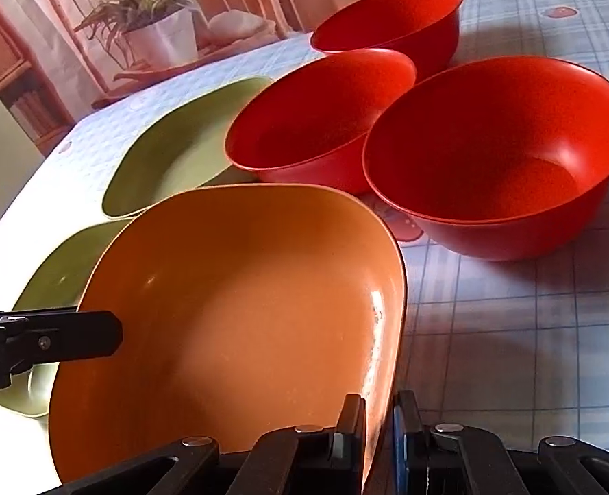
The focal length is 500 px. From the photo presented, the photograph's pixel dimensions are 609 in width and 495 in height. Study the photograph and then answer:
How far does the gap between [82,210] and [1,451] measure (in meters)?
0.256

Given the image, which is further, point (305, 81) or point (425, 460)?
point (305, 81)

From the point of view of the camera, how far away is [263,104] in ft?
1.097

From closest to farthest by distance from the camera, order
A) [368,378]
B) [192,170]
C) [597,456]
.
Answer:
1. [597,456]
2. [368,378]
3. [192,170]

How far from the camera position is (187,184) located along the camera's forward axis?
1.323ft

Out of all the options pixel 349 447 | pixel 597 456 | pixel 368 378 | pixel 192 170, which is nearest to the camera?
pixel 597 456

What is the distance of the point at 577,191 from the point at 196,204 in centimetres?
17.6

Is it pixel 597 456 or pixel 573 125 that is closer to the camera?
pixel 597 456

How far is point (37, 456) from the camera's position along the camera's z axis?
27.6 cm

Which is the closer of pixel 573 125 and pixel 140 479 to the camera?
pixel 140 479

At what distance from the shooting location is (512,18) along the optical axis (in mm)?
384

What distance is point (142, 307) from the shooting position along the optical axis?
213 mm

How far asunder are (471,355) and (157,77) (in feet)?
2.550

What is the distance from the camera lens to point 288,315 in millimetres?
196

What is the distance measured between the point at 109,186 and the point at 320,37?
0.674 ft

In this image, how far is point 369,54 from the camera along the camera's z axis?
1.027ft

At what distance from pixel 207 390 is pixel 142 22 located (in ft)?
2.368

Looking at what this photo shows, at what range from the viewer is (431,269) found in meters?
0.238

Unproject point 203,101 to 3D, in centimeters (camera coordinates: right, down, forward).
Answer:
(-9.2, -12.9, 44.0)

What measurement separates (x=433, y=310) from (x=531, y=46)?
0.242 meters

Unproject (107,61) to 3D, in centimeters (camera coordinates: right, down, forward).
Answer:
(-35.8, -33.2, 83.0)

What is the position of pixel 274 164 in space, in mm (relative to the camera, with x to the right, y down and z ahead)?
(-20, -52, 323)

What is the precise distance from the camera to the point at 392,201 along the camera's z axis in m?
0.191
